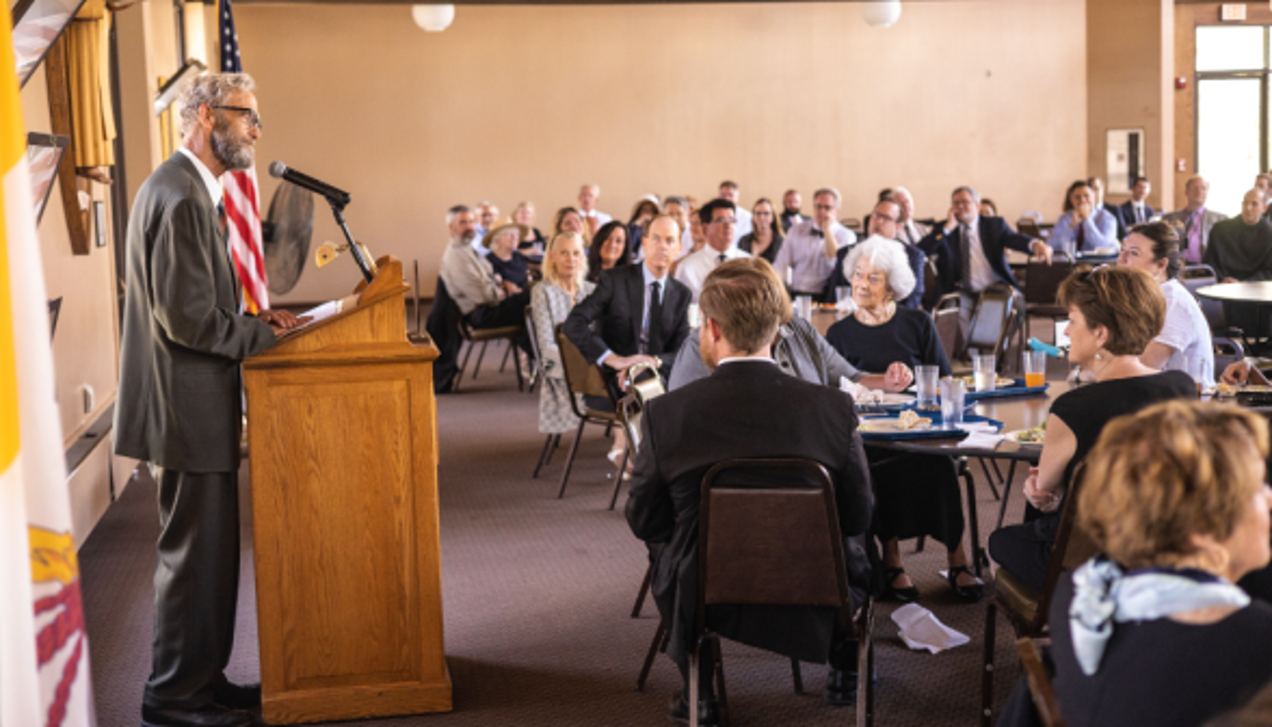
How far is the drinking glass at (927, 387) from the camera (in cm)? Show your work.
Opposite edges: (926, 365), (926, 410)
Actual size across the view: about 14.9 cm
Size in pixels = 410 - 365 = 45 px
Focal length: about 1210 px
Depth = focal length * actual size / size in pixels = 1210 * 14.9 / 45 = 400.6 cm
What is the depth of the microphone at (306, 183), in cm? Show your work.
Opposite edges: (269, 165), (348, 203)
Actual size across the view: about 23.0 cm
Size in pixels = sqrt((348 - 269)^2 + (203 - 165)^2) = 88 px
Depth = focal length * actual size / size in pixels = 1210 * 23.0 / 88 = 316.2 cm
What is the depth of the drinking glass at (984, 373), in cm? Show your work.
Opposite edges: (976, 350), (978, 391)
Actual size across the view: about 14.1 cm
Size in pixels = sqrt((978 - 976)^2 + (391 - 350)^2) = 41 px
Depth = focal length * actual size / size in pixels = 1210 * 14.1 / 41 = 416.1 cm
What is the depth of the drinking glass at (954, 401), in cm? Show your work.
Opposite edges: (951, 376), (954, 424)
Actual size across the view: about 14.3 cm
Size in pixels = sqrt((954 - 951)^2 + (424 - 376)^2) = 48 px
Depth = focal length * actual size / size in pixels = 1210 * 14.3 / 48 = 360.5 cm
